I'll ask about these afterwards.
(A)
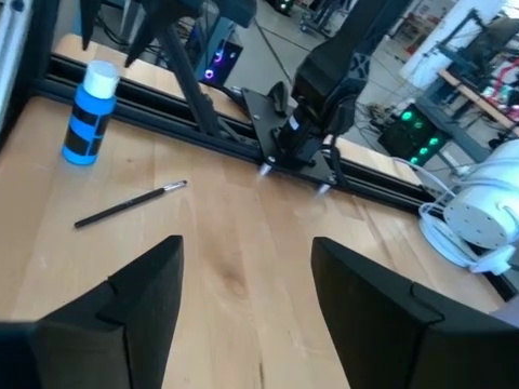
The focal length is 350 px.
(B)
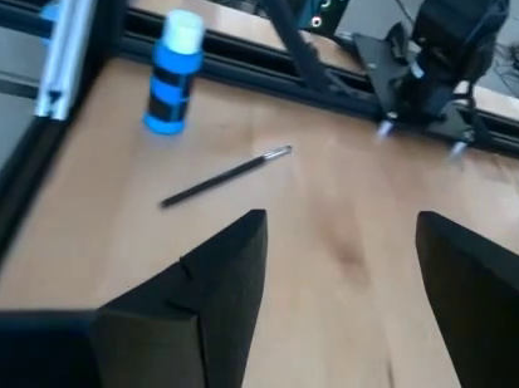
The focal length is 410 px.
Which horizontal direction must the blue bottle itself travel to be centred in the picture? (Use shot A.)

right

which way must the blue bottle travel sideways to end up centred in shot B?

right

